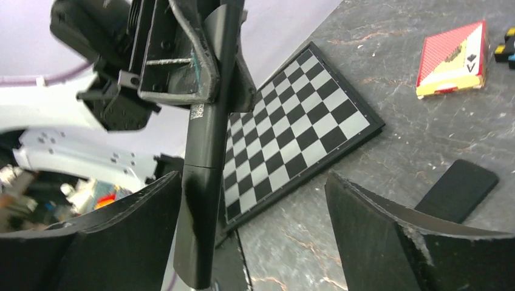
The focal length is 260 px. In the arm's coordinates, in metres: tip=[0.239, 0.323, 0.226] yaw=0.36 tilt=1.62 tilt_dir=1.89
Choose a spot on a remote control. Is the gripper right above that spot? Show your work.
Remote control: pixel (209, 120)
Spot straight below the gripper: (253, 175)
Gap right in the picture ≈ 0.003 m
Gap up in the picture ≈ 0.013 m
Picture right, in the arm's axes = (cos(yaw), sin(yaw)) = (cos(0.36), sin(0.36)) = (0.936, 0.352)
Picture up, in the arm's axes = (-sin(yaw), cos(yaw)) = (-0.352, 0.936)
Move = gap right × picture right + gap up × picture up = 0.003 × (0.936, 0.352) + 0.013 × (-0.352, 0.936) = (-0.002, 0.013) m
Goal = tip + move = (0.239, 0.323) + (-0.002, 0.013) = (0.237, 0.336) m
Distance to move = √((-0.002)² + 0.013²) = 0.013 m
Lined up (within 0.02 m)? 0.013 < 0.02, so yes
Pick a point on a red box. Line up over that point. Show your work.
Red box: pixel (452, 57)
Spot straight below the gripper: (253, 175)
Gap right in the picture ≈ 0.161 m
Gap up in the picture ≈ 0.209 m
Picture right, in the arm's axes = (cos(yaw), sin(yaw)) = (cos(0.36), sin(0.36)) = (0.936, 0.352)
Picture up, in the arm's axes = (-sin(yaw), cos(yaw)) = (-0.352, 0.936)
Move = gap right × picture right + gap up × picture up = 0.161 × (0.936, 0.352) + 0.209 × (-0.352, 0.936) = (0.077, 0.252) m
Goal = tip + move = (0.239, 0.323) + (0.077, 0.252) = (0.316, 0.575) m
Distance to move = √(0.077² + 0.252²) = 0.264 m
Lined up already (within 0.02 m)? 0.264 ≥ 0.02, so no
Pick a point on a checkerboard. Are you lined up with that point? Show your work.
Checkerboard: pixel (304, 115)
Spot straight below the gripper: (253, 175)
Gap right in the picture ≈ -0.051 m, ignoring height (the point only appears right of the landing spot because of the viewpoint)
Gap up in the picture ≈ 0.266 m
Picture right, in the arm's axes = (cos(yaw), sin(yaw)) = (cos(0.36), sin(0.36)) = (0.936, 0.352)
Picture up, in the arm's axes = (-sin(yaw), cos(yaw)) = (-0.352, 0.936)
Move = gap right × picture right + gap up × picture up = -0.051 × (0.936, 0.352) + 0.266 × (-0.352, 0.936) = (-0.141, 0.231) m
Goal = tip + move = (0.239, 0.323) + (-0.141, 0.231) = (0.098, 0.554) m
Distance to move = √((-0.141)² + 0.231²) = 0.271 m
Lined up (within 0.02 m)? 0.271 ≥ 0.02, so no
